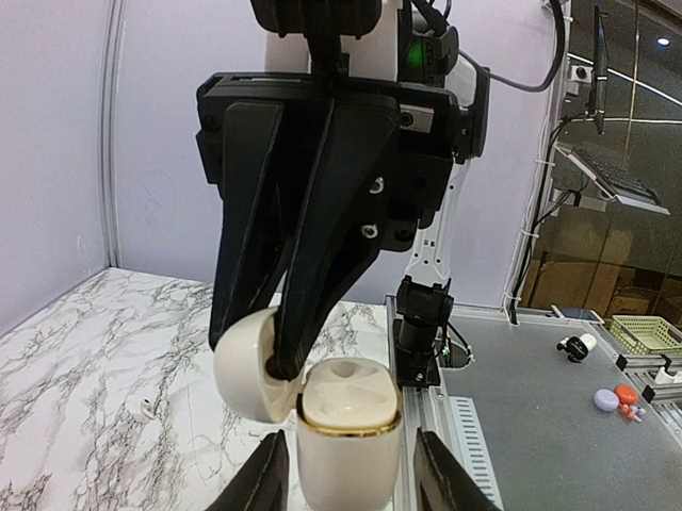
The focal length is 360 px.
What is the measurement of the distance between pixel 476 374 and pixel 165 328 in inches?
21.70

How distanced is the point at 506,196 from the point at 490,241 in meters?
0.105

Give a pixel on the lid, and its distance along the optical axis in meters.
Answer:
[247, 367], 0.075 meters

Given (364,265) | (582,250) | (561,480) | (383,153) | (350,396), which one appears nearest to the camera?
(350,396)

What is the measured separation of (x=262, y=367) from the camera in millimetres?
77

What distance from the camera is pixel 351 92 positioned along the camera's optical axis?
113mm

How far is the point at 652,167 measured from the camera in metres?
2.172

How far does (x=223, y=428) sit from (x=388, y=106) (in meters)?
0.425

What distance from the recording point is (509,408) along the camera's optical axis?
48.2 cm

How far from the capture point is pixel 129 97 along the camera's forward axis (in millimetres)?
703

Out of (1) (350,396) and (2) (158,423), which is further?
(2) (158,423)

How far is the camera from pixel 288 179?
112 mm

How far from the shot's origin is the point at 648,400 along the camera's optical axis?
1.549ft

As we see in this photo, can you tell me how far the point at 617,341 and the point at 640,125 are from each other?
2554mm

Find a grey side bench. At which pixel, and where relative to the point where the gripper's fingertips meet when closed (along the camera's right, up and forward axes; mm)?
[554,405], offset (335, -178, 393)

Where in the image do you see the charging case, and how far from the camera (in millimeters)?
[347, 426], 68 millimeters

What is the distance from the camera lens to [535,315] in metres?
0.787

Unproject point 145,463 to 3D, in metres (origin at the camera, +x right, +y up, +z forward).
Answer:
(-0.230, -0.229, 0.321)

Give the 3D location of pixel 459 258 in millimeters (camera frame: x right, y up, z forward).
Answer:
(247, 10, 767)

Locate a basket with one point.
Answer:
(646, 333)

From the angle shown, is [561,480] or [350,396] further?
[561,480]
